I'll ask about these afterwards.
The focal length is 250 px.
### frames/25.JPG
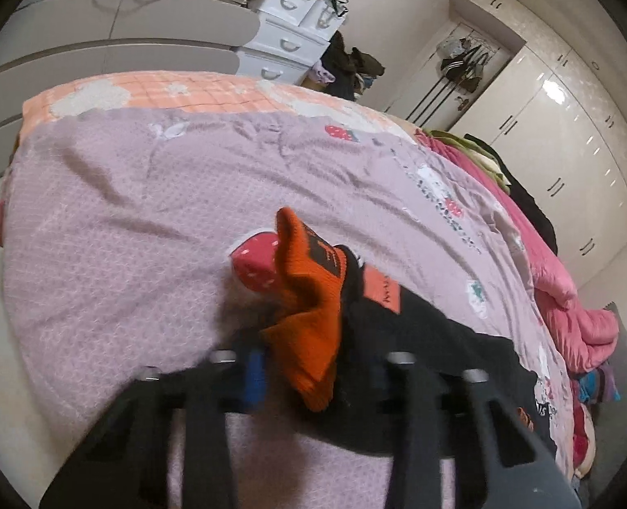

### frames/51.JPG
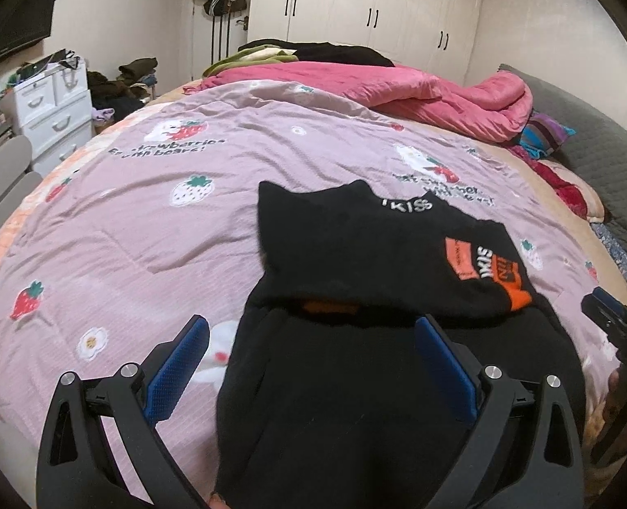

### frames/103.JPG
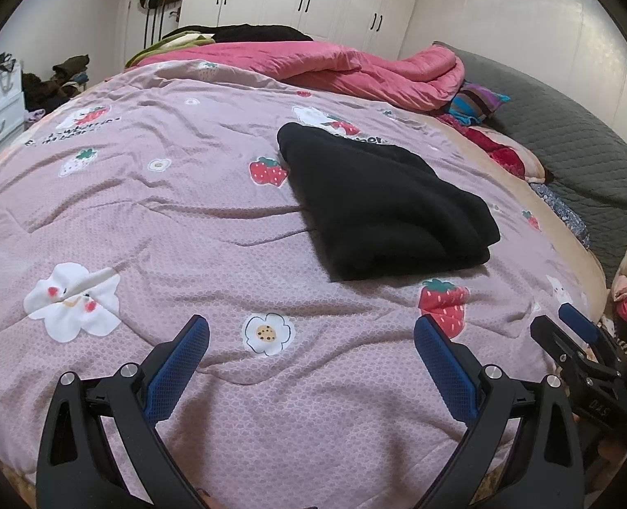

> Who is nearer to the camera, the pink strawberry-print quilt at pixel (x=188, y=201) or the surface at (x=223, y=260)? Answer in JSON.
{"result": "surface at (x=223, y=260)"}
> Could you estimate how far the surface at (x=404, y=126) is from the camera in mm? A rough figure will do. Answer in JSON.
{"result_mm": 651}
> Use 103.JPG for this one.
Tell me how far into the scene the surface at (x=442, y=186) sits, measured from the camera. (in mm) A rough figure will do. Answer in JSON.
{"result_mm": 237}
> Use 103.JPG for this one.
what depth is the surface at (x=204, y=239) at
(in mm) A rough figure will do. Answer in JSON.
{"result_mm": 202}
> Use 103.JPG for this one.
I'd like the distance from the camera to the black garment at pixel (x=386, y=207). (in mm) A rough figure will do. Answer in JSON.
{"result_mm": 193}
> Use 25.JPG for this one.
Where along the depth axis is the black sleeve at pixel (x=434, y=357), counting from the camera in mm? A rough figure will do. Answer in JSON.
{"result_mm": 174}
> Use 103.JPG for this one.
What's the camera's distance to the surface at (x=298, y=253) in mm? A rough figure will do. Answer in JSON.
{"result_mm": 216}
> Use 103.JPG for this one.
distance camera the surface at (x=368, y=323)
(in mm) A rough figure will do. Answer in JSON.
{"result_mm": 172}
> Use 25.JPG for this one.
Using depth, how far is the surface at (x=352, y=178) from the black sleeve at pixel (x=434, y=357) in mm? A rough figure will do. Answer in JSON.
{"result_mm": 202}
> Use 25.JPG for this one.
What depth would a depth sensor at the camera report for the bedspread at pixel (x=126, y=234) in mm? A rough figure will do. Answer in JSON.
{"result_mm": 102}
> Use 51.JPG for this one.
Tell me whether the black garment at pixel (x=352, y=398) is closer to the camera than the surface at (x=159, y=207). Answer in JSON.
{"result": true}
